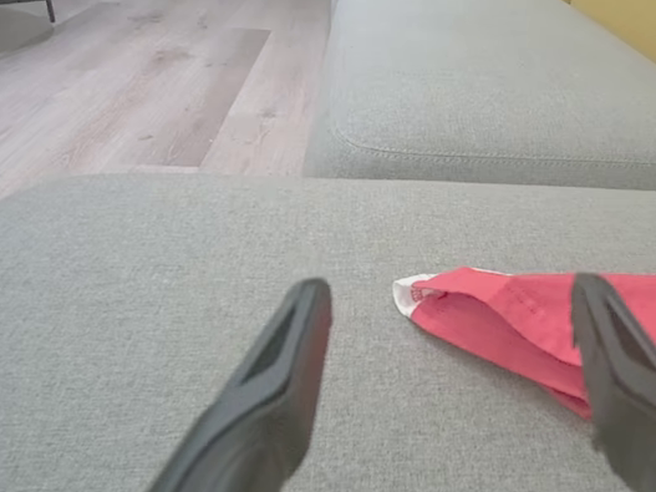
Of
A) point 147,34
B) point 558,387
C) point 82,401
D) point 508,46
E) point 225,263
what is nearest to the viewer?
point 558,387

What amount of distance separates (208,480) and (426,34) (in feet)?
3.091

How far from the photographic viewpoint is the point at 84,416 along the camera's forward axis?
0.285 meters

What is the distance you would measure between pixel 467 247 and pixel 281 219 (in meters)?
0.128

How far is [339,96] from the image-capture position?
766 mm

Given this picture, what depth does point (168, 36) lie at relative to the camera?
2265mm

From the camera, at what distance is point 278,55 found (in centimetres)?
212.0

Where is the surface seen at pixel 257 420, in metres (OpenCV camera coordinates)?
(-0.009, 0.022, 0.080)

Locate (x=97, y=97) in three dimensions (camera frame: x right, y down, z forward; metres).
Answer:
(-0.587, -0.387, 1.712)

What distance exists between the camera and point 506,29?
3.223 feet

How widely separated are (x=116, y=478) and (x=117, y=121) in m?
1.442

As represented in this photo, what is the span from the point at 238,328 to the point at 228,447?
0.253m

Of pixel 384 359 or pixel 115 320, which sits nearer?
pixel 384 359

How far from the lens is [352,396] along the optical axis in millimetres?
282

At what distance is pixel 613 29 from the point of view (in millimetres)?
1227

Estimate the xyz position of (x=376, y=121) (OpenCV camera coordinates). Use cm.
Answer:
(5.5, -13.8, 67.5)

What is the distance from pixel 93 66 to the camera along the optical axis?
6.409 feet

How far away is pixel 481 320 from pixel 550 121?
45.2 centimetres

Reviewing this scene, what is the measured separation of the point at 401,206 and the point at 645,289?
0.207m

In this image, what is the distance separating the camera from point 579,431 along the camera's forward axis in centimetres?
25.5

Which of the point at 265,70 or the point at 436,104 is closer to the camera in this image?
the point at 436,104

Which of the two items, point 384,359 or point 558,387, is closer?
point 558,387

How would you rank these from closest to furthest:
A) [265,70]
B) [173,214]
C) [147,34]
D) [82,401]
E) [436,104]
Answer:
[82,401], [173,214], [436,104], [265,70], [147,34]
